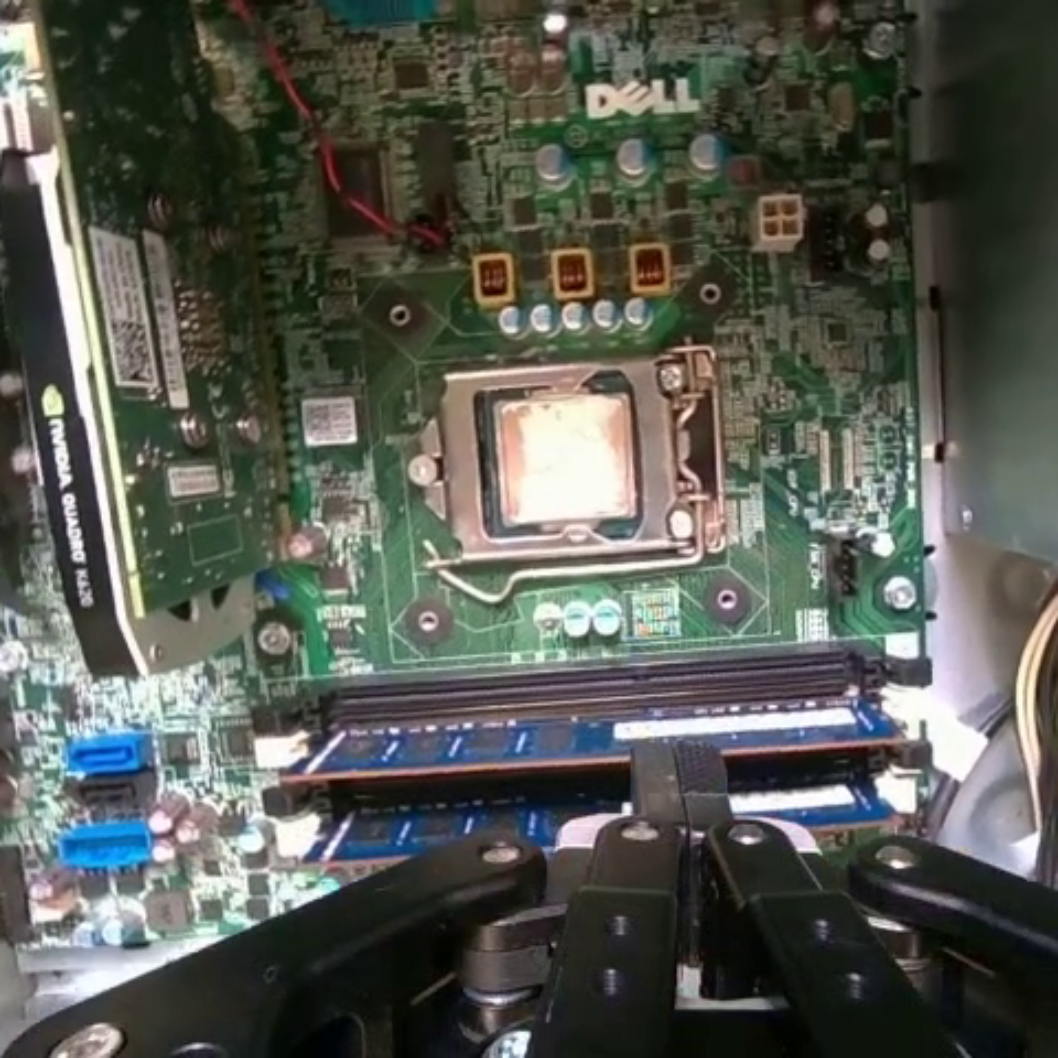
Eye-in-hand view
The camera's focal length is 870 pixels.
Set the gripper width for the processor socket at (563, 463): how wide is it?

4.9cm

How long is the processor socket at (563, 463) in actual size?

7.3cm

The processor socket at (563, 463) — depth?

20.9cm

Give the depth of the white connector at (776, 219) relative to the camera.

19.7cm

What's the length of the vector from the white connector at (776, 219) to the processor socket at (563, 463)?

7.4cm

